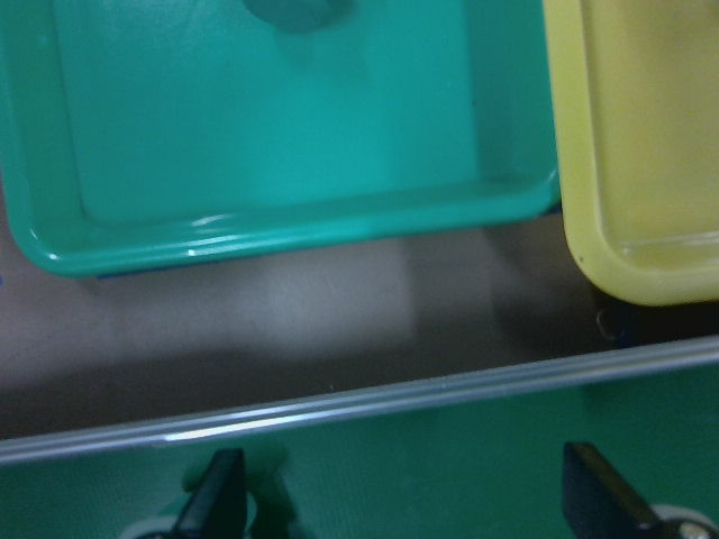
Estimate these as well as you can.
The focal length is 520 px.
Input: After a left-right mirror of this image, would the part of the green tray located at 183,131 sit in the left or right half?
Output: right
Input: If I push the yellow tray located at 633,62 from its left side, will it move away from the centre or toward the centre of the photo?
Output: away from the centre
